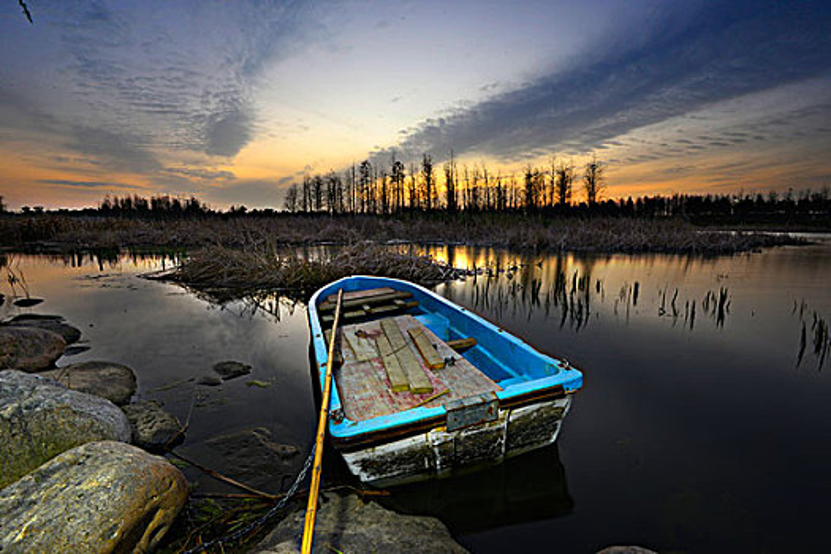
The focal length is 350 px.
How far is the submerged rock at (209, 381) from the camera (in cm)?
496.5
